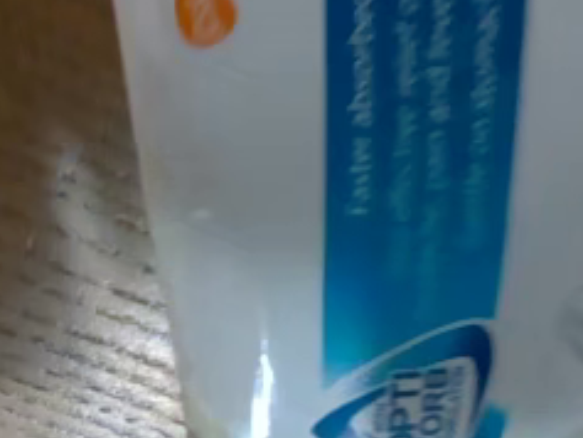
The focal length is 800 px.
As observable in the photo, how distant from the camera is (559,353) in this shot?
7.0 cm

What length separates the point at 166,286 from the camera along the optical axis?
0.222 feet

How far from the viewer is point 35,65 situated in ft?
0.291

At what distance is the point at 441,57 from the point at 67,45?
0.048m

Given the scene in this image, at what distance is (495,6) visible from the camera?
0.056 meters

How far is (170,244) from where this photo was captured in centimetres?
6.4

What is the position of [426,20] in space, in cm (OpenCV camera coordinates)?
(0.9, -1.4, 5.6)

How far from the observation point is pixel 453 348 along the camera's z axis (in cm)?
6.9

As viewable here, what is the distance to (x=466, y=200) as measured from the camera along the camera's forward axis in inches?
2.44

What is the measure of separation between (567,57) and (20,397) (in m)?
0.087

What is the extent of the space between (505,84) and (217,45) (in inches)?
0.82

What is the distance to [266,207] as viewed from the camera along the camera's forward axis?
0.201 ft

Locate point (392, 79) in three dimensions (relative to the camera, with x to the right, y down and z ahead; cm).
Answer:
(0.7, -1.0, 5.7)

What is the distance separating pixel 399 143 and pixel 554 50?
1.3 centimetres

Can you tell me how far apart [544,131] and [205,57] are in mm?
26

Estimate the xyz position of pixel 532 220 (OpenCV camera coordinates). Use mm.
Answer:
(19, 0, 63)

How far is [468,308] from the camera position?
0.220 ft
